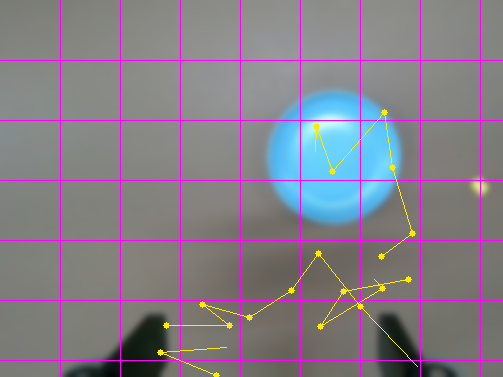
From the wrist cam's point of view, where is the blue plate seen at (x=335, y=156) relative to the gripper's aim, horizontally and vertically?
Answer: 7.0cm to the right, then 7.3cm up
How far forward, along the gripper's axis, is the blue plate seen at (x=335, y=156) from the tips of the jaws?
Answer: 40.0cm
